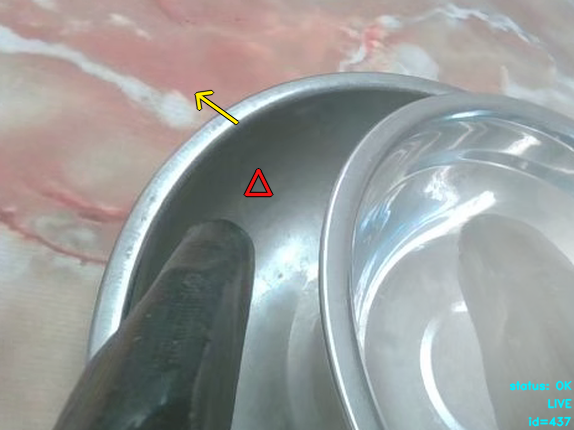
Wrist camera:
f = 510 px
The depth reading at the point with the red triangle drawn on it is 6.0 in.
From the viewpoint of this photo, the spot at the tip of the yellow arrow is 7.3 in away.
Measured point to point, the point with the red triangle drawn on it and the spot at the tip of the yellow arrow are 2.1 in apart.
